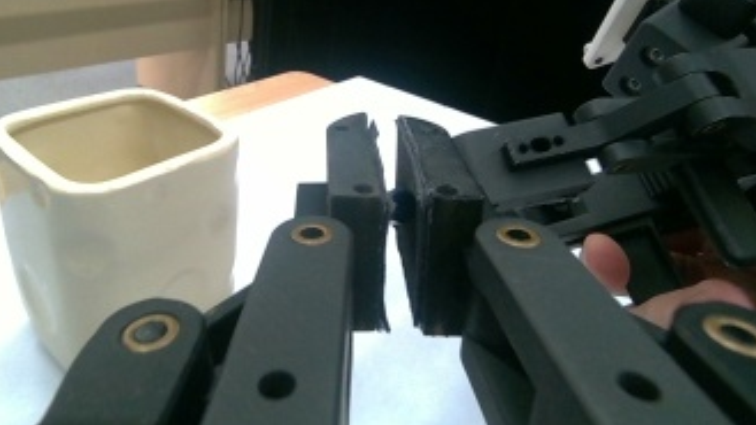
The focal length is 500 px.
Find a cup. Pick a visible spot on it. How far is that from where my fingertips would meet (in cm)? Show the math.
Where the fingertips would meet: at (378, 182), depth ≈ 11.2 cm
Cup: at (116, 159), depth ≈ 24.9 cm
Forward = object depth - fingertip depth = 24.9 - 11.2 = 13.7 cm
Right of the fingertips ≈ -11.9 cm
Down from the fingertips ≈ -0.3 cm
Distance = √(forward² + right² + down²) = √(13.7² + (-11.9)² + (-0.3)²) = 18.1 cm
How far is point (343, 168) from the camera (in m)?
0.091
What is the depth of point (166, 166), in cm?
18.6
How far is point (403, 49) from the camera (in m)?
1.231
